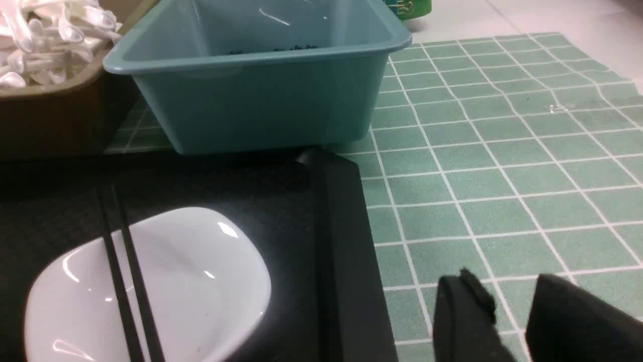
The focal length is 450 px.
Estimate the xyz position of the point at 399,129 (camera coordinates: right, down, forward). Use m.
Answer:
(0.067, -0.058, 0.448)

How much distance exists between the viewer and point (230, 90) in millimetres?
344

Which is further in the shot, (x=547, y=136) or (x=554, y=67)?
(x=554, y=67)

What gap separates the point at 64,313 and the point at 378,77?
0.265 metres

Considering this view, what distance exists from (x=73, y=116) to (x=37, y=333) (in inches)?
7.85

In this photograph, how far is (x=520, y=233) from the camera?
1.075 feet

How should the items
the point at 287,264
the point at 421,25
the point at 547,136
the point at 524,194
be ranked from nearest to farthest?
the point at 287,264 → the point at 524,194 → the point at 547,136 → the point at 421,25

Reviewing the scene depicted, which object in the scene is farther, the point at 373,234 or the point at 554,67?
the point at 554,67

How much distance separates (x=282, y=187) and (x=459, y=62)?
1.046ft

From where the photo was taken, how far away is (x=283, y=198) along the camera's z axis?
36.4cm

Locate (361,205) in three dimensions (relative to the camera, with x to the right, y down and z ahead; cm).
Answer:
(2.1, 1.1, 30.8)

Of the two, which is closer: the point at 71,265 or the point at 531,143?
the point at 71,265

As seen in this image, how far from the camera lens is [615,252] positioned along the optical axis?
1.014 ft

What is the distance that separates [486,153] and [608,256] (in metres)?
0.136

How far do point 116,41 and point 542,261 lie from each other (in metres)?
0.384

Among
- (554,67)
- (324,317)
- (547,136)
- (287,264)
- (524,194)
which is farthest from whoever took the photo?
(554,67)

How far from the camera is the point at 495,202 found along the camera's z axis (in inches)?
13.98

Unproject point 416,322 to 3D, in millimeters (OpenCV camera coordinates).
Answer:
(51, 80, 274)

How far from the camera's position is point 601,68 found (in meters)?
0.533

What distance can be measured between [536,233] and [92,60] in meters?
0.384

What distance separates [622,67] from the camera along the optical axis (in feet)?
1.768

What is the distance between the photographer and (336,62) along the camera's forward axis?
1.095 ft

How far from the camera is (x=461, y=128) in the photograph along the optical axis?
0.444m
